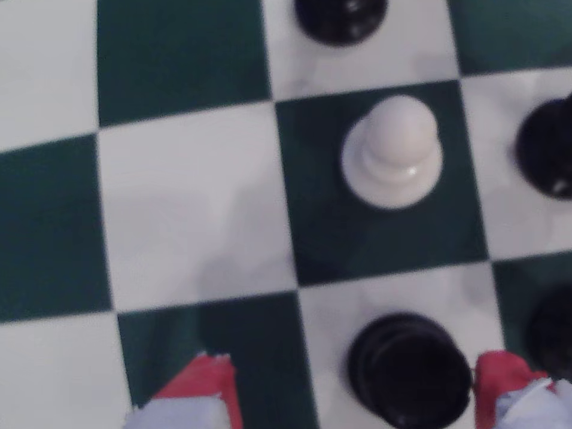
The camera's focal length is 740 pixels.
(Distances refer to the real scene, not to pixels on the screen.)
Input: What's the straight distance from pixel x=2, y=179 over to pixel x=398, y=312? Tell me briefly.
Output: Close to 8.6 cm.
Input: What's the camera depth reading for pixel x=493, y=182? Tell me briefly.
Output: That's 13.5 cm.
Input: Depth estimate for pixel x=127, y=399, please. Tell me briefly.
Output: I'd say 13.5 cm.
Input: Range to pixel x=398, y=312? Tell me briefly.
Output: Estimated at 13.3 cm.
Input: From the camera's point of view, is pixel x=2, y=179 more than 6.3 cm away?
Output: yes
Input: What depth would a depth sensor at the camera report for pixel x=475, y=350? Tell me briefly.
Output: Somewhere near 13.2 cm.
